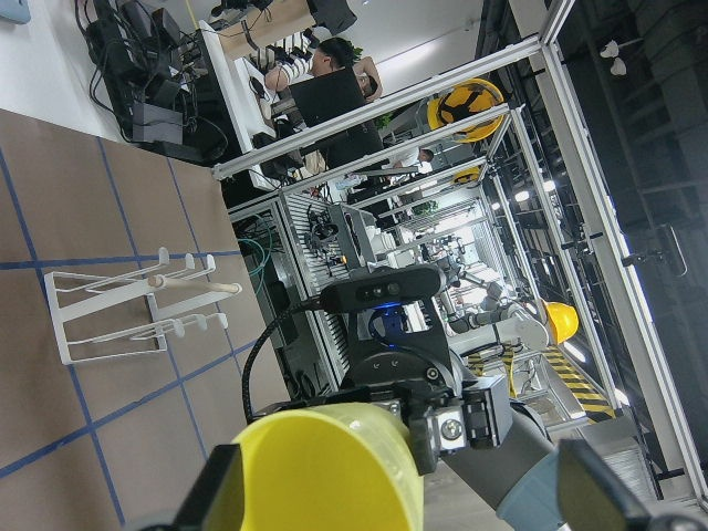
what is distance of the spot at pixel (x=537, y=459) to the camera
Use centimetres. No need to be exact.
41 cm
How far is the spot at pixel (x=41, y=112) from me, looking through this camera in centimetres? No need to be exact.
91 cm
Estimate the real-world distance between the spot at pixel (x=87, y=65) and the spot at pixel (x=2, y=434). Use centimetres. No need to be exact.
83 cm
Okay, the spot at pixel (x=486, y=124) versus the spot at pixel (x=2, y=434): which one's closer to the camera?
The spot at pixel (x=2, y=434)
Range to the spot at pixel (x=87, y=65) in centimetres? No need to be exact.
110 cm
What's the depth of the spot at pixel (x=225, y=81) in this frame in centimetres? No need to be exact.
180 cm
